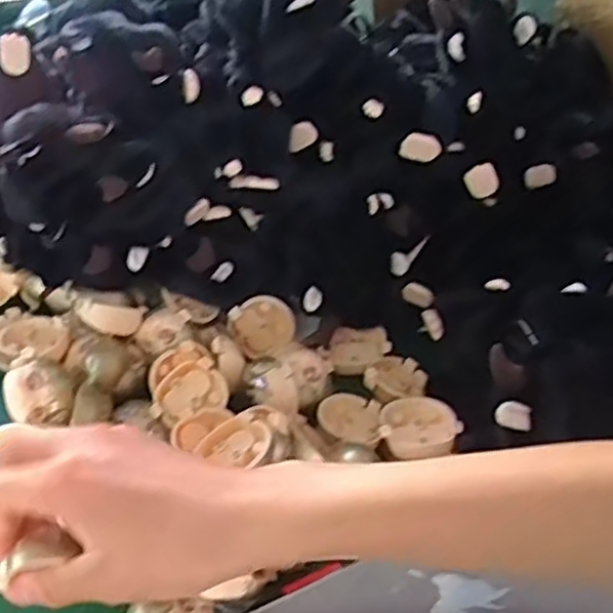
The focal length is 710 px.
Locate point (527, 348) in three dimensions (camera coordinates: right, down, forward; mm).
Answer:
(135, 27, 448)

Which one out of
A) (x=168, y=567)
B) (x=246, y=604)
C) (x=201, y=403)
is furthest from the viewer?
(x=201, y=403)

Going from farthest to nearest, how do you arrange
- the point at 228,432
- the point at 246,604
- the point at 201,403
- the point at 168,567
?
1. the point at 201,403
2. the point at 228,432
3. the point at 246,604
4. the point at 168,567

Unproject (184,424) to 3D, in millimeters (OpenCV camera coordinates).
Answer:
(-77, 74, 434)

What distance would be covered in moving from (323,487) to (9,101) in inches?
15.52

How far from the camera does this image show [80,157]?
17.35 inches

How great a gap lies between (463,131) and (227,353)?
235mm

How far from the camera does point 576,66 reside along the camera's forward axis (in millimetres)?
552

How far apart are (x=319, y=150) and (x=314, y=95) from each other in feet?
0.13

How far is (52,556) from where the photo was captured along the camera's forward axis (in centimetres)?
31.7

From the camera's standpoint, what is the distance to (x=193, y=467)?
31.8 centimetres

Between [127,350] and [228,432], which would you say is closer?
[228,432]

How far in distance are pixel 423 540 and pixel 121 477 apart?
137 mm

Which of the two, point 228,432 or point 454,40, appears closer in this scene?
point 228,432

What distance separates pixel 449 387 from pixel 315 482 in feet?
0.69

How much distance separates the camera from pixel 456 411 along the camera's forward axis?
47.5 centimetres

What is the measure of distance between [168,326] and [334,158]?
17.8 centimetres

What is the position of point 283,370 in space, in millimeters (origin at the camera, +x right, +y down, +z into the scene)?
(-16, 44, 475)

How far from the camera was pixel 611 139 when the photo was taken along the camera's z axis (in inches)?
20.48

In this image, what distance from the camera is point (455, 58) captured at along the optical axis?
1.784ft

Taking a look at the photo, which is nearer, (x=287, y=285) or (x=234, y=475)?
(x=234, y=475)

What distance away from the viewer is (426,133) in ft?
1.67

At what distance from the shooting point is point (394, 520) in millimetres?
308
